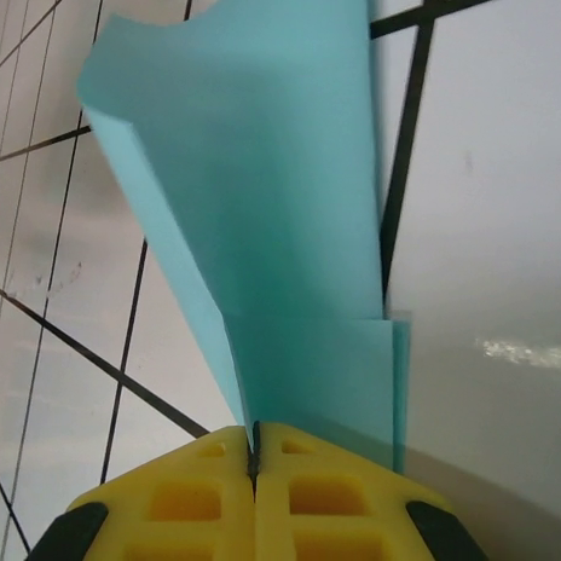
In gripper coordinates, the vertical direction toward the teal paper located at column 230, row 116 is up.
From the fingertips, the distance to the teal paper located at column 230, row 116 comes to 0.080 m.
